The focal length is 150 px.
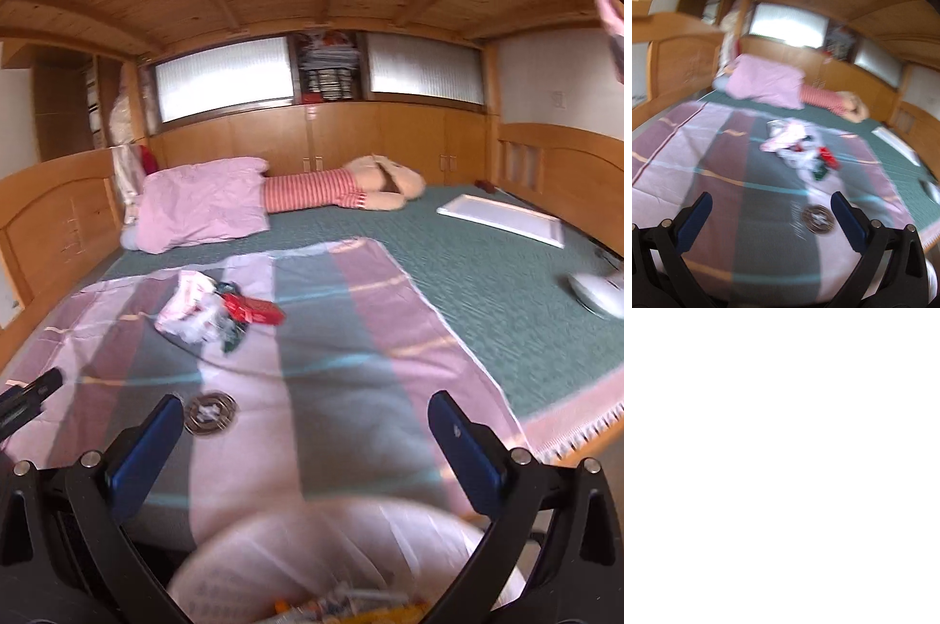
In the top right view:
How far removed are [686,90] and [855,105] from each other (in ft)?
4.02

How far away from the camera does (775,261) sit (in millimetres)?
198

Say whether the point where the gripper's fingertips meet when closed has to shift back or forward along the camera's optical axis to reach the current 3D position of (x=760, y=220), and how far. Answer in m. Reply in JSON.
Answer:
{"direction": "forward", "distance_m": 0.126}

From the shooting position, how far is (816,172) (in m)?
0.41

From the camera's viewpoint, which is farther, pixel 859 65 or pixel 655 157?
pixel 859 65

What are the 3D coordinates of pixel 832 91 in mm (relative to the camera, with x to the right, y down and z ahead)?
(497, -646, 1376)

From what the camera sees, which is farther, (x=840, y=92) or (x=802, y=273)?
(x=840, y=92)

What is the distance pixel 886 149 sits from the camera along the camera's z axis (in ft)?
2.68

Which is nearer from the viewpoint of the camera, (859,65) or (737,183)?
(737,183)

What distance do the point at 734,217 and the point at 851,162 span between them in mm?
459

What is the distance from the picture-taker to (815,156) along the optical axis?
405 millimetres

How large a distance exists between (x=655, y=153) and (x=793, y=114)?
677mm

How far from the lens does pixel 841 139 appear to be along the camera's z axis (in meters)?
0.68

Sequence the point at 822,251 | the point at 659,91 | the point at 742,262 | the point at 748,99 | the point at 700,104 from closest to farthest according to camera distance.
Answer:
the point at 742,262, the point at 822,251, the point at 659,91, the point at 700,104, the point at 748,99

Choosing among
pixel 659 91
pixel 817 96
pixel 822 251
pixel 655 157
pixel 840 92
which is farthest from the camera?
pixel 840 92

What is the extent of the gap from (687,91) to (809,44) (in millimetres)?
1228

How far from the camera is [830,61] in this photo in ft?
3.94

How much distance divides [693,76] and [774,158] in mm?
656

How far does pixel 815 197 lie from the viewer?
0.34 meters

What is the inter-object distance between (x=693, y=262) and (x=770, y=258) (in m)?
0.13

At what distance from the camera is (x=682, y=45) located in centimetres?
38.3

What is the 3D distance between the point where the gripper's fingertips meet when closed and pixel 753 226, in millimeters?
157

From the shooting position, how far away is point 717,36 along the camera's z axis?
2.065ft

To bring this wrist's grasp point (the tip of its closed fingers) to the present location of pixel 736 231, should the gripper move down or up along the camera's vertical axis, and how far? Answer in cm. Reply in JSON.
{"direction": "down", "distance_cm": 10.5}

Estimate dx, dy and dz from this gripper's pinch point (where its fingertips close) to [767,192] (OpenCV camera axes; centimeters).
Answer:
(-2.6, 5.2, 18.8)

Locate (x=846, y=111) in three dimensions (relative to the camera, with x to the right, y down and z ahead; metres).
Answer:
(0.497, -0.341, 1.076)

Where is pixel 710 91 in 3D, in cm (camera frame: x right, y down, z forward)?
(-49.2, -41.5, 80.7)
